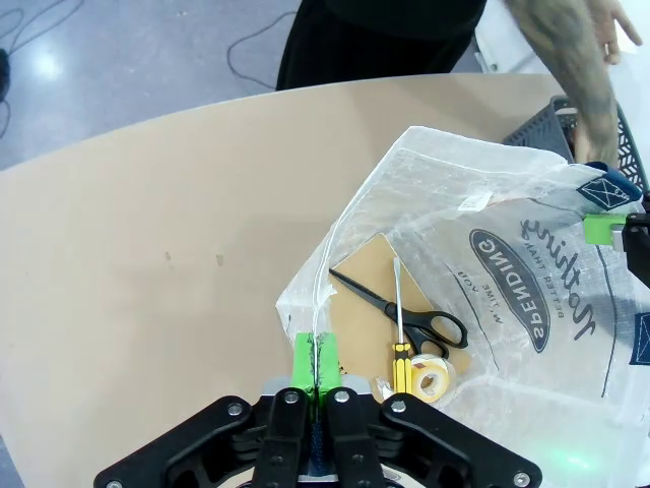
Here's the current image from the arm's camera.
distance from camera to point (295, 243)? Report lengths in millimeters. 424 millimeters
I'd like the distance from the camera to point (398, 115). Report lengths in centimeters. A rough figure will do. 48 centimeters
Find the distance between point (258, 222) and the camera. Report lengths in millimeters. 418 millimeters
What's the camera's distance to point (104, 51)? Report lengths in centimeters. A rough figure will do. 131 centimeters
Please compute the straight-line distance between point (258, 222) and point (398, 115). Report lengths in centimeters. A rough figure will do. 25 centimeters
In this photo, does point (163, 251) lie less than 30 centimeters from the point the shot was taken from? no
